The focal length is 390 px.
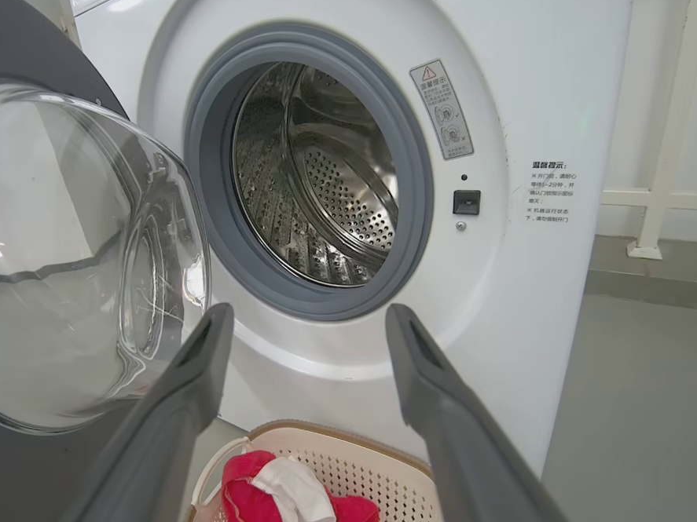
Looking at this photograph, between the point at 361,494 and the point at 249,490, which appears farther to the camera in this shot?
the point at 361,494

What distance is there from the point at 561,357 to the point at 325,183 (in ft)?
1.778

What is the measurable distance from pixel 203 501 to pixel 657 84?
4.150ft

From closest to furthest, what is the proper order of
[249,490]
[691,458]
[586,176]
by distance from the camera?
[586,176]
[249,490]
[691,458]

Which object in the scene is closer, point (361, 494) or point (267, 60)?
point (267, 60)

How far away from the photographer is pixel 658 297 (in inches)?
40.02

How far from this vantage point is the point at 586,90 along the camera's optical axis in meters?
0.279

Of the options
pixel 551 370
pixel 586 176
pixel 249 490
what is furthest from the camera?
pixel 249 490

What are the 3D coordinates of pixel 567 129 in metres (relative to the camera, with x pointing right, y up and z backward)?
(0.157, 0.095, -0.294)

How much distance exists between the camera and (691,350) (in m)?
0.867

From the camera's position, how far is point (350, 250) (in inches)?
31.08

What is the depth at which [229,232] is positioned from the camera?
554 mm

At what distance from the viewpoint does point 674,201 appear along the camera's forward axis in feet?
3.276

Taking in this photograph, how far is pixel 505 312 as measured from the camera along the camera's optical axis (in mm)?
373

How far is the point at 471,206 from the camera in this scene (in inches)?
14.37

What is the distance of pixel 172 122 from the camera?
47.8 cm

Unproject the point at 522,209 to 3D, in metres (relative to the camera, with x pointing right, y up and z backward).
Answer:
(0.139, 0.042, -0.330)

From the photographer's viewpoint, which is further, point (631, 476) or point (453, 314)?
point (631, 476)

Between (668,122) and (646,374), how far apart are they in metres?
0.567

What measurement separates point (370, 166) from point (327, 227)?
172 millimetres

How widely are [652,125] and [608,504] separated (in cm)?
88.3

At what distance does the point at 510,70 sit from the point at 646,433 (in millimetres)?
688

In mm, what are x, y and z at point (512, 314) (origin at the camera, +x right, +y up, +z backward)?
(147, -48, -372)
